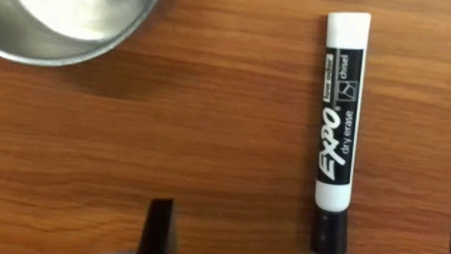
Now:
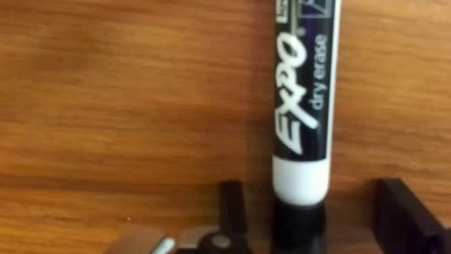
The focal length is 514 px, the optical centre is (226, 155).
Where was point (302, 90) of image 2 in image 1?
[336, 142]
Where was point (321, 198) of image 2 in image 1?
[345, 208]
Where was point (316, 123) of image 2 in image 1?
[344, 162]
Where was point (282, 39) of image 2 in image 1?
[326, 111]
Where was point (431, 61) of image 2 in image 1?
[418, 126]
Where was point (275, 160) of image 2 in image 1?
[317, 182]
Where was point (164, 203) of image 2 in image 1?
[243, 205]
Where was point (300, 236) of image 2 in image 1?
[330, 233]
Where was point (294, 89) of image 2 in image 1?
[331, 141]
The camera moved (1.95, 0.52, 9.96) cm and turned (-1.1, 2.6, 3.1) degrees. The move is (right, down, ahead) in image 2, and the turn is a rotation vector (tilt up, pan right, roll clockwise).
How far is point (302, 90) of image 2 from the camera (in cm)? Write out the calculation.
Same point in image 1: (336, 142)
Lens distortion: small
With the camera's turn undone = (336, 142) rotated by (1.1, -2.6, -3.1) degrees = (311, 127)
Disparity in y = 127 − 90 = 37 px
Pixels from centre = 127 − 155 = -28 px
Depth = (focal length × move down − pixels from centre × move ahead) ÷ disparity = (514 × 0.52 − (-28) × 9.96) ÷ 37 = (267.28 − (-278.88)) ÷ 37 = 546.16 ÷ 37 = 14.8 cm
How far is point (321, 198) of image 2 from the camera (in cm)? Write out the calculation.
Same point in image 1: (345, 208)
Lens distortion: small
With the camera's turn undone = (345, 208) rotated by (1.1, -2.6, -3.1) degrees = (323, 192)
Disparity in y = 192 − 198 = -6 px, too small to triangulate
Estimated depth ≈ 16.8 cm
